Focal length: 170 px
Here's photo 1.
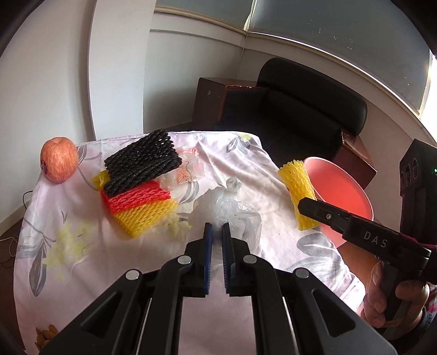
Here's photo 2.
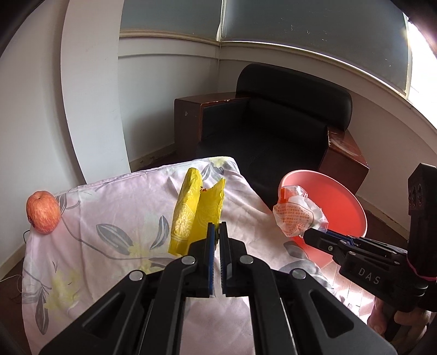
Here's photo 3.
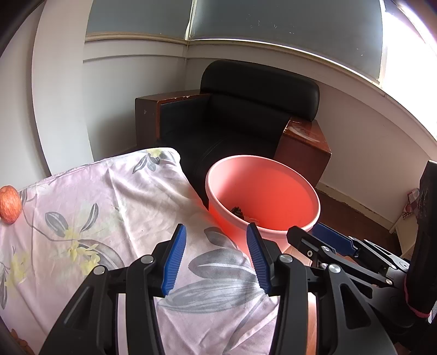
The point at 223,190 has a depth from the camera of 15.1 in.
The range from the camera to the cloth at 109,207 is 10.0 in.
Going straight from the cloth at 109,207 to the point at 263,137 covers 35.4 in.
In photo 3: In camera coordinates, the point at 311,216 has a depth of 10.6 in.
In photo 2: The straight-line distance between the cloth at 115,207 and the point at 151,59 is 40.2 in.
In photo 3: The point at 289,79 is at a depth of 32.3 in.
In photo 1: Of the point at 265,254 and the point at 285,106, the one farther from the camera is the point at 285,106.
